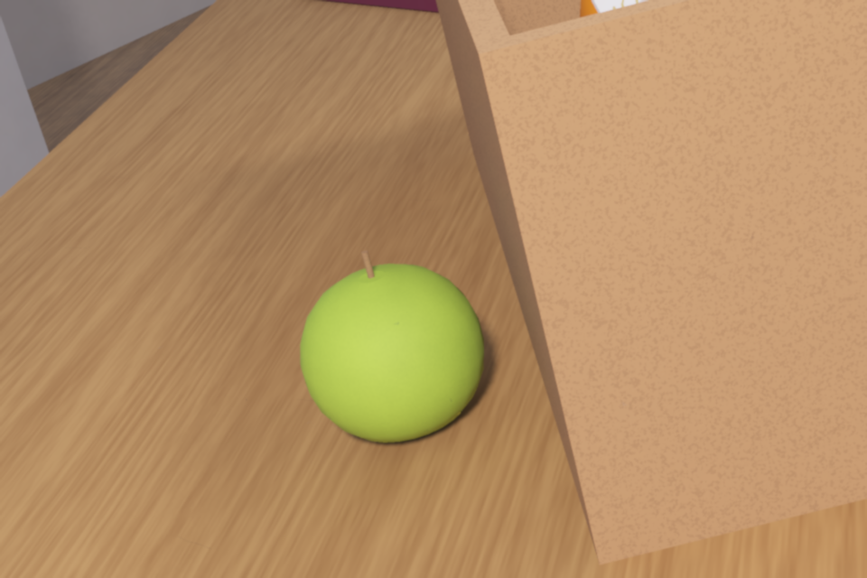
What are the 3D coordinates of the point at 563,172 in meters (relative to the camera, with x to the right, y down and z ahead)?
(0.037, -0.033, 0.479)

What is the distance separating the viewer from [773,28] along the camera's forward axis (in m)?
0.467

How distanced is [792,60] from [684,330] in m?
0.085

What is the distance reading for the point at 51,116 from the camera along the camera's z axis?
3.857m

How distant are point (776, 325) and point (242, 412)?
0.260 m

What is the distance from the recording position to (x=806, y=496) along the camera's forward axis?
1.729 feet

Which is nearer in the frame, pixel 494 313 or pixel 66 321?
pixel 494 313

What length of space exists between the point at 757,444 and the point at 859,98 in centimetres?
11.1

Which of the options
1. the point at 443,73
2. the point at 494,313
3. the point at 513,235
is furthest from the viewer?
the point at 443,73

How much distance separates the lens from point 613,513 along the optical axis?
0.524 metres

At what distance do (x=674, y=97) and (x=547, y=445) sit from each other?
0.571 feet

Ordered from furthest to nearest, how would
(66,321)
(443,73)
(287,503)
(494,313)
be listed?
(443,73)
(66,321)
(494,313)
(287,503)

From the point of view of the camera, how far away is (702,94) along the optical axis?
473mm

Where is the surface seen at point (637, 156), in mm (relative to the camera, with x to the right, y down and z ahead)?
(57, -37, 478)

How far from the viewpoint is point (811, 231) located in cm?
49.2

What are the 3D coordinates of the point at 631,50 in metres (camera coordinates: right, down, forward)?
(0.054, -0.066, 0.466)

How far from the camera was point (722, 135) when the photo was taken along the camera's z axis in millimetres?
478

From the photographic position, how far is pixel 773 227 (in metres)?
0.490

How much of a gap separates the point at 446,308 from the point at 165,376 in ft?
0.587

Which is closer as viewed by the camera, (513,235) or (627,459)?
(627,459)

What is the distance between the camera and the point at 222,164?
983 millimetres

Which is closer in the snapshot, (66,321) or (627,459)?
(627,459)

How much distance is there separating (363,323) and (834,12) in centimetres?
21.0
